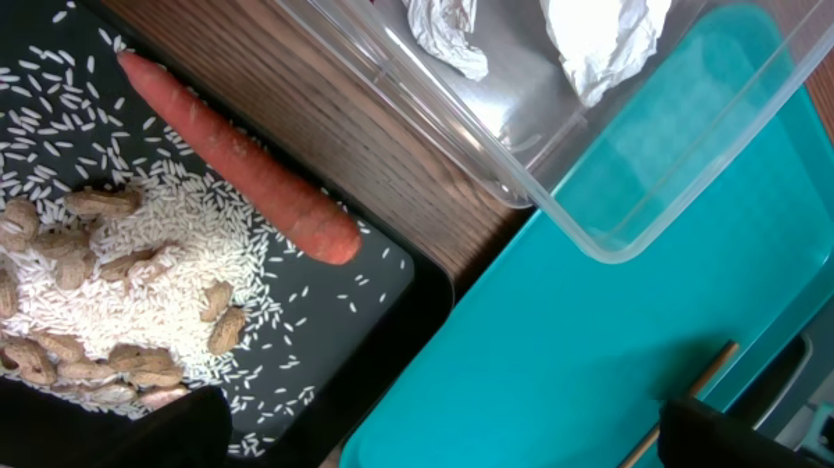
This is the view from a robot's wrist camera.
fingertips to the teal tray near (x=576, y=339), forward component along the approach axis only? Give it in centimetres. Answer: around 20.1 cm
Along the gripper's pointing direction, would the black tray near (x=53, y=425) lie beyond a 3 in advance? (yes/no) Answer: yes
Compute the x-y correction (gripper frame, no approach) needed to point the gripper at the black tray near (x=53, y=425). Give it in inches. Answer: left: 7.8 in, then down: 4.2 in
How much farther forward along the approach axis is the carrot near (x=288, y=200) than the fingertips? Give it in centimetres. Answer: around 12.9 cm
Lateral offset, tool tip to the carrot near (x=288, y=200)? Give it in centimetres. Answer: left: 7.3 cm
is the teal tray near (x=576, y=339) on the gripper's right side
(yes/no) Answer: yes
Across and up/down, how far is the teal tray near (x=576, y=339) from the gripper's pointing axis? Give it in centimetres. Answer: right: 9.6 cm, then down: 13.4 cm
